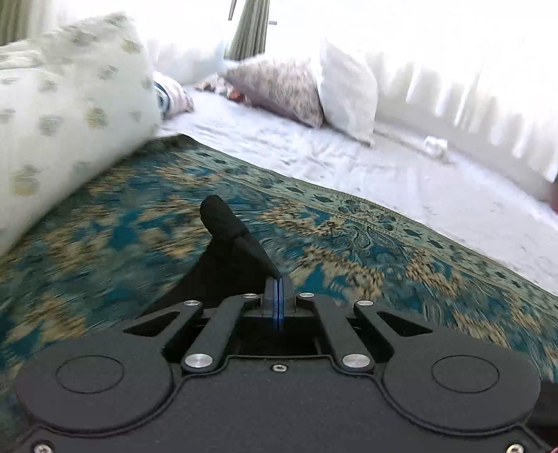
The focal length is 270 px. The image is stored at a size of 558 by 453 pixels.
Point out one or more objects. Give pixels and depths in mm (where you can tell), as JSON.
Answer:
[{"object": "white bed sheet", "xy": [406, 171], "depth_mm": 721}, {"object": "black pants", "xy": [229, 243]}]

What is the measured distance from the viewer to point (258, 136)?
682 millimetres

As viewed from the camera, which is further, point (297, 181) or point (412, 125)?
point (412, 125)

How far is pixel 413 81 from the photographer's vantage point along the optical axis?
1.175 metres

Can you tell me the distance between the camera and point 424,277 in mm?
349

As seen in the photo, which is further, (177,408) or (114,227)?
(114,227)

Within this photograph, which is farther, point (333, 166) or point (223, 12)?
point (223, 12)

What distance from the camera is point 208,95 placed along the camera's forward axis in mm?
1076

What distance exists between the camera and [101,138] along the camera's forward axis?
0.360m

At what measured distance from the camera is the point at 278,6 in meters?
1.215

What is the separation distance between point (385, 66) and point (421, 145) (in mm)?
566

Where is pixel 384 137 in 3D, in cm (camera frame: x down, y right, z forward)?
(-36.8, 43.9, 101.5)

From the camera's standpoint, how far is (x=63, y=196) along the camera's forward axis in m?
0.313

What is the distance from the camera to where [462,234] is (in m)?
0.483

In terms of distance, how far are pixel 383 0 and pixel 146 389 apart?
1.693 meters

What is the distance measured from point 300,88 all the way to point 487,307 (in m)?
0.860

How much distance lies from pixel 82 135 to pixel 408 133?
4.224ft

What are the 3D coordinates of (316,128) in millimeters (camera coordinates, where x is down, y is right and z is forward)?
(-332, 128, 863)
